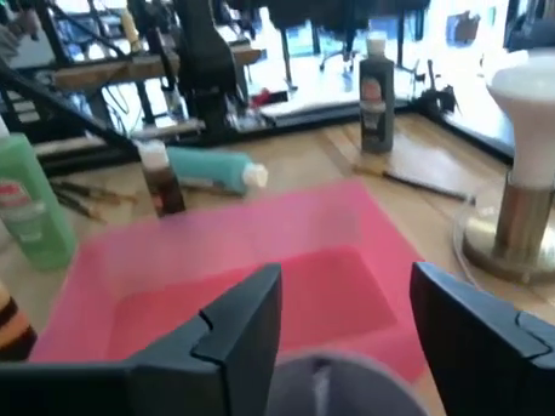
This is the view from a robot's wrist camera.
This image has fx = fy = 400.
fingertips to the pink tray at pixel x=152, y=271, forward component along the gripper's pointing direction only in inches? 8.9 inches
Align with the pink tray at pixel x=152, y=271: left or right? left
